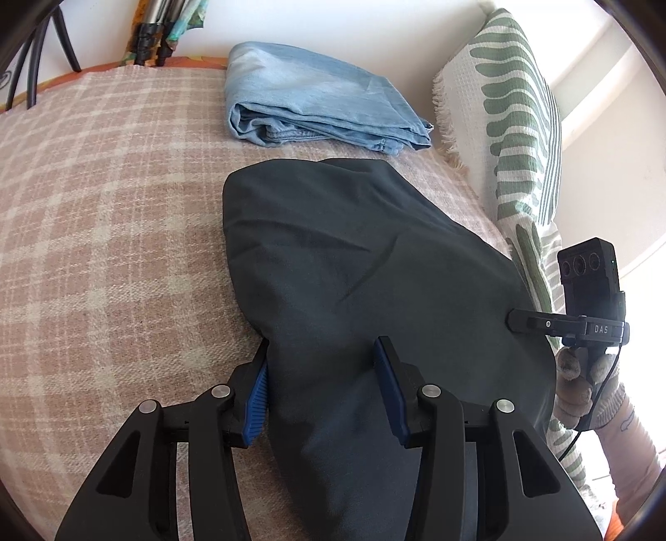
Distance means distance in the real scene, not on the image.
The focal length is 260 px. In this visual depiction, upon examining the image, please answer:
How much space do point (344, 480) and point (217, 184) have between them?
0.18 m

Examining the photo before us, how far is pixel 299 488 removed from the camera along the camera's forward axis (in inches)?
3.23

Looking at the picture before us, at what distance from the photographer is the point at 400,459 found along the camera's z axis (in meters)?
0.10

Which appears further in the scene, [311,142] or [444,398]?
[311,142]

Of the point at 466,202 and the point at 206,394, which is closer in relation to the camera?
the point at 206,394

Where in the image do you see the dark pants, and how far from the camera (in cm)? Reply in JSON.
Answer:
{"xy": [375, 271], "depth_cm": 13.4}

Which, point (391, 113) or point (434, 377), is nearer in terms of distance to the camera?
point (434, 377)

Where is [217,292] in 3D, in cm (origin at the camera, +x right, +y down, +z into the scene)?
(-5.7, 0.8, 12.3)

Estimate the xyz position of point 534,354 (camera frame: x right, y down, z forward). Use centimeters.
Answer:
(16.9, 6.4, 15.3)

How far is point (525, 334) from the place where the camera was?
16.4 cm

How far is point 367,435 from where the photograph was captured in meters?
0.10

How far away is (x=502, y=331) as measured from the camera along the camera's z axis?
6.30 inches

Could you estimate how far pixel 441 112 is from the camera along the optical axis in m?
0.40

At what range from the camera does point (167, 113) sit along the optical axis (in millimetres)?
166

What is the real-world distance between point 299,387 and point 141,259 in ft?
0.34

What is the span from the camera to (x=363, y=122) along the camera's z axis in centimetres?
22.7

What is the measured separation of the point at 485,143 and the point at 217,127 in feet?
1.55

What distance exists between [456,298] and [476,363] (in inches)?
1.83

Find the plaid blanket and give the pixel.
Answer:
[104, 208]
